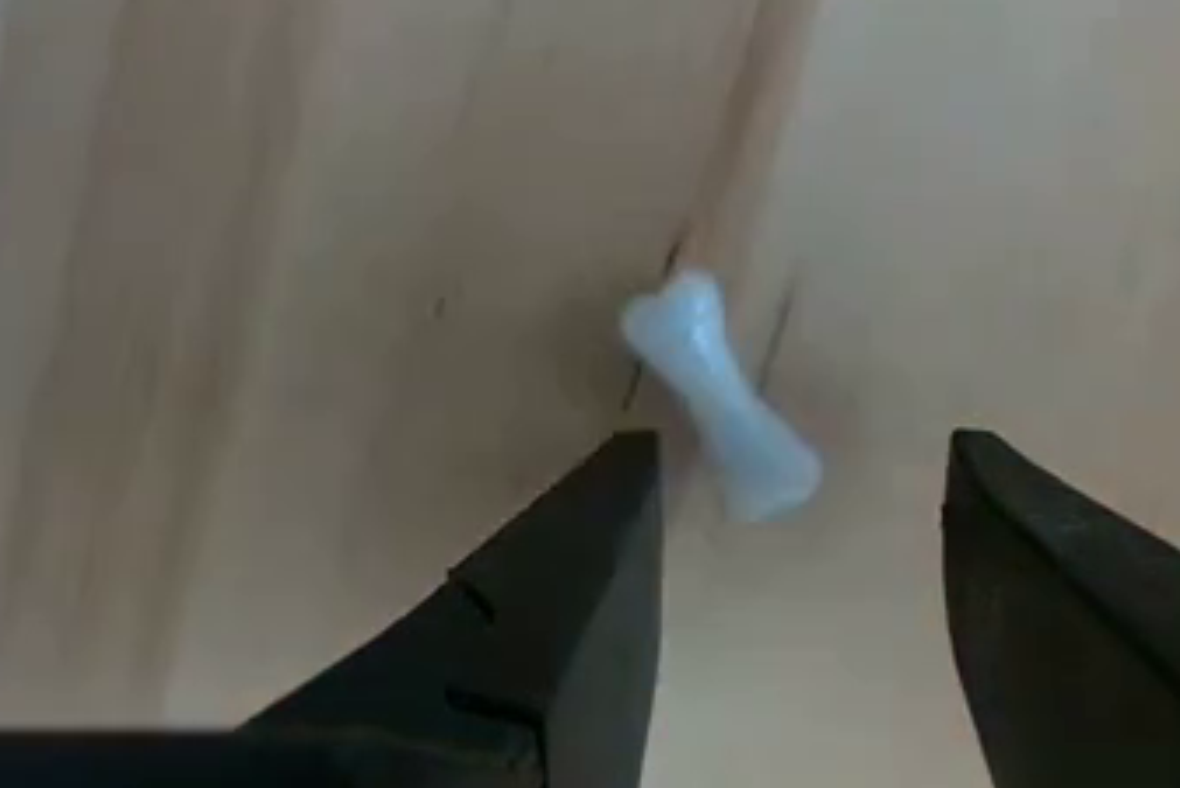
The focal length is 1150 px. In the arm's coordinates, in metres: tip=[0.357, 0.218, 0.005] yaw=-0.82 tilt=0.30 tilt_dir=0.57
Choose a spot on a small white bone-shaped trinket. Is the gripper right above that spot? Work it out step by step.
Small white bone-shaped trinket: pixel (719, 397)
Spot straight below the gripper: (816, 489)
Error right in the picture ≈ -0.010 m
Error up in the picture ≈ 0.010 m
Picture right, in the arm's axes = (cos(yaw), sin(yaw)) = (cos(-0.82), sin(-0.82)) = (0.682, -0.731)
Picture up, in the arm's axes = (-sin(yaw), cos(yaw)) = (0.731, 0.682)
Move = error right · picture right + error up · picture up = -0.010 · (0.682, -0.731) + 0.010 · (0.731, 0.682) = (0.000, 0.014) m
Target = tip + move = (0.357, 0.218) + (0.000, 0.014) = (0.357, 0.232) m
Length of the move = √(0.000² + 0.014²) = 0.014 m
Lined up (within 0.02 m)? 0.014 < 0.02, so yes
